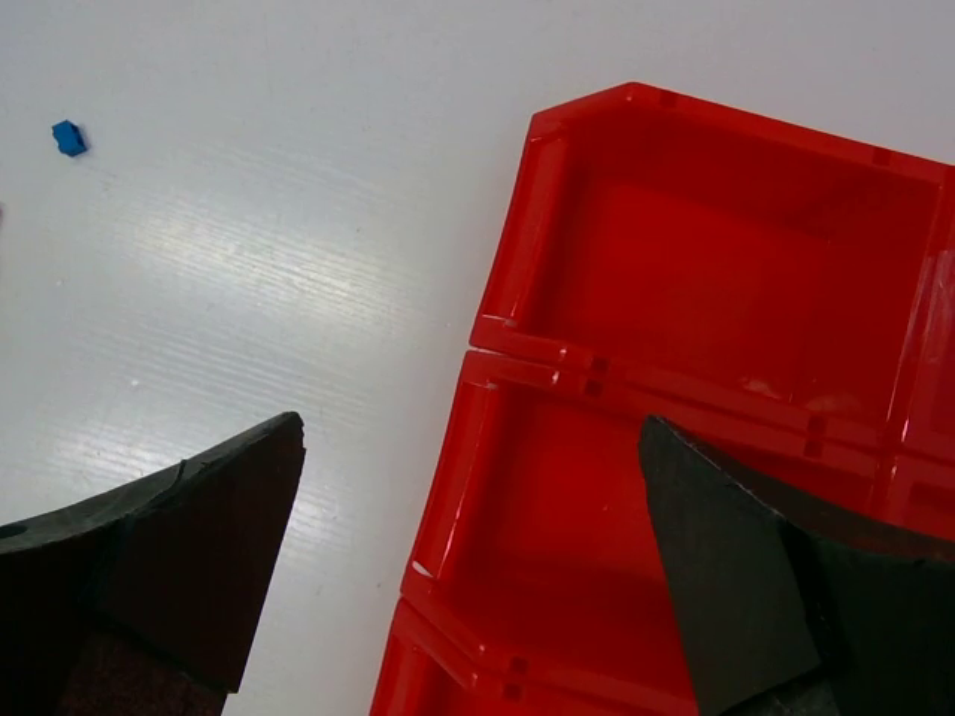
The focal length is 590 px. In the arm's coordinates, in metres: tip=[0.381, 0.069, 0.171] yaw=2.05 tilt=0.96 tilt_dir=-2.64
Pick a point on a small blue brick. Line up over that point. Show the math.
Small blue brick: pixel (67, 134)
Spot straight below the gripper: (489, 416)
Error right in the image: about -0.232 m
Error up in the image: about 0.150 m
Image right, in the arm's axes = (cos(yaw), sin(yaw)) = (cos(2.05), sin(2.05)) = (-0.461, 0.887)
Image up, in the arm's axes = (-sin(yaw), cos(yaw)) = (-0.887, -0.461)
Move = error right * image right + error up * image up = -0.232 * (-0.461, 0.887) + 0.150 * (-0.887, -0.461) = (-0.026, -0.275) m
Target = tip + move = (0.381, 0.069) + (-0.026, -0.275) = (0.355, -0.206) m
Distance to move = sqrt((-0.026)^2 + (-0.275)^2) = 0.276 m
Lined up before moving (within 0.02 m)? 0.276 >= 0.02, so no
